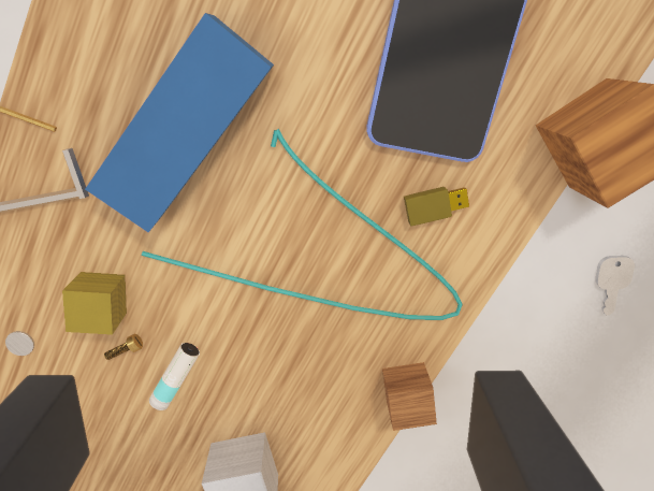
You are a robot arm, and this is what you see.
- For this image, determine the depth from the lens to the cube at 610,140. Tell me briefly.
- About 28.2 cm from the camera.
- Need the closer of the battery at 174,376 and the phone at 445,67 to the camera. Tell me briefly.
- The phone sits closer.
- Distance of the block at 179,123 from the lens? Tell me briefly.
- 28.7 cm from the camera.
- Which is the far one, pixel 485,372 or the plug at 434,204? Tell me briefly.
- The plug at 434,204 is further away.
